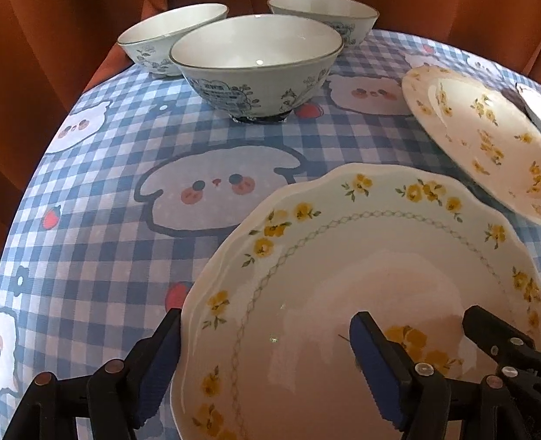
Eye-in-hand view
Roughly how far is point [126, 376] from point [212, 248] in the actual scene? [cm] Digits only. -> 10.1
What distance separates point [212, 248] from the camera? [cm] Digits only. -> 15.9
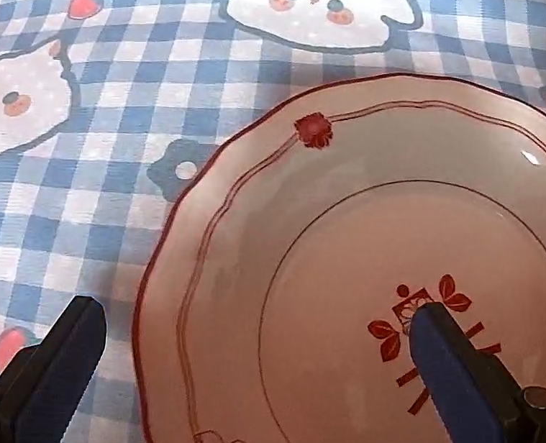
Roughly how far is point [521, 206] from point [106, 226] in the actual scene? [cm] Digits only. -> 15.7
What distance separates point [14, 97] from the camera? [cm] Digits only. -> 19.1
